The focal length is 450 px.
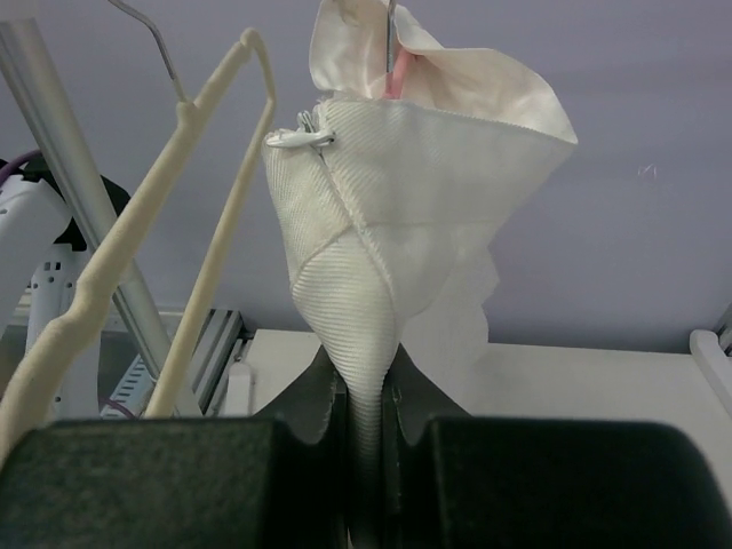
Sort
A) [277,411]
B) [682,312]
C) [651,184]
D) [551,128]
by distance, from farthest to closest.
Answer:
[682,312]
[651,184]
[551,128]
[277,411]

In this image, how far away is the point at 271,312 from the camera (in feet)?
2.387

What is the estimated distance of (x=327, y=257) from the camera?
9.9 centimetres

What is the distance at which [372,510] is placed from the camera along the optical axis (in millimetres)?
90

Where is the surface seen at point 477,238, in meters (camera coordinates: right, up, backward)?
(0.031, 0.012, -0.128)

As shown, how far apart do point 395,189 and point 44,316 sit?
0.456 m

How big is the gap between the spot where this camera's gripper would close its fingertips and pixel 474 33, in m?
0.378

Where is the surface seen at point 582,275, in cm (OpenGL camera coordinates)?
(28.0, 0.6, -58.8)

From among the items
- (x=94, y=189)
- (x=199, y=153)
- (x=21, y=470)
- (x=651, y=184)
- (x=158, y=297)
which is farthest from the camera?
(x=158, y=297)

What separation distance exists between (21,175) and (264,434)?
469 millimetres

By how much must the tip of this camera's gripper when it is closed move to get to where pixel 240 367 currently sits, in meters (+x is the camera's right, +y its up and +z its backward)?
(-0.184, -0.107, -0.493)

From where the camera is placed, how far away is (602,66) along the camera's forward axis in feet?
1.377

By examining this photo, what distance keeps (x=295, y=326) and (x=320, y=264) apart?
2.144ft

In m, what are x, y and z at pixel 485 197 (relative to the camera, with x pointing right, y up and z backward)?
(0.032, 0.023, -0.126)

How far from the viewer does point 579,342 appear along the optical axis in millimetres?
674

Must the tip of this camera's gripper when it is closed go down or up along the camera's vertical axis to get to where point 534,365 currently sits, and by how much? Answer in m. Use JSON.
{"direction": "down", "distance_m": 0.102}

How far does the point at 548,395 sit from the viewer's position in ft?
1.948

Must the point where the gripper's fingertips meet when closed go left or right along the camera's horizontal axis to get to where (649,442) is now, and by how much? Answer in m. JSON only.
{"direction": "right", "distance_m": 0.023}

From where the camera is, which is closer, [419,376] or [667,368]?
[419,376]

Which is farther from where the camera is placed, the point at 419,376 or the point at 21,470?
the point at 419,376

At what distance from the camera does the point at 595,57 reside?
1.362 feet

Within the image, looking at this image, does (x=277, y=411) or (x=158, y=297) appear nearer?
(x=277, y=411)

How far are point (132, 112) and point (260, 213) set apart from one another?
7.36 inches

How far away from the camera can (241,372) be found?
637mm

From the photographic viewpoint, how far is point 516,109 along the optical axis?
6.71 inches

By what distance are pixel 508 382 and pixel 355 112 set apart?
1.889 ft

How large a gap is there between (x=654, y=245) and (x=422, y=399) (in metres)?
0.573
